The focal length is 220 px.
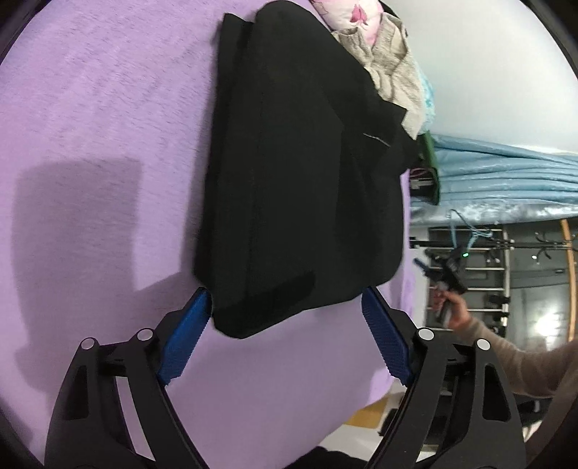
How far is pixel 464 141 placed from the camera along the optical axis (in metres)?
1.027

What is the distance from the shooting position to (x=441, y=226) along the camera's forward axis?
1.085m

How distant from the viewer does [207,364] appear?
0.474 feet

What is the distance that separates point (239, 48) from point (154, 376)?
236mm

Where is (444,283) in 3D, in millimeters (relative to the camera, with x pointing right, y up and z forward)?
(439, -134, 493)

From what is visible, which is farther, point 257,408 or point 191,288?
point 257,408

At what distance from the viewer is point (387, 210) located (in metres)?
0.467

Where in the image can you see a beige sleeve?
[510, 360]

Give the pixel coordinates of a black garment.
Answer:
(300, 173)

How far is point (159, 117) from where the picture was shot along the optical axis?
0.391 ft

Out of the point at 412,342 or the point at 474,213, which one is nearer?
the point at 412,342

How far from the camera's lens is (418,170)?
0.889 m

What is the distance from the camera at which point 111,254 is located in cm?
9.8

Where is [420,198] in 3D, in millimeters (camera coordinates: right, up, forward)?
(779, 209, 1113)

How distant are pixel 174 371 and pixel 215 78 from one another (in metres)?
0.210

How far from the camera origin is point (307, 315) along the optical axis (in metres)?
0.259

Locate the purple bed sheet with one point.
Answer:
[90,119]

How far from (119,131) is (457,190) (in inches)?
57.16

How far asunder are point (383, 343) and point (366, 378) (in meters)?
0.507

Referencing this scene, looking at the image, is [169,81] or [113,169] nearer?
[113,169]

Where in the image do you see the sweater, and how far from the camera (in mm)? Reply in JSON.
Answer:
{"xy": [390, 69], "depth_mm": 449}
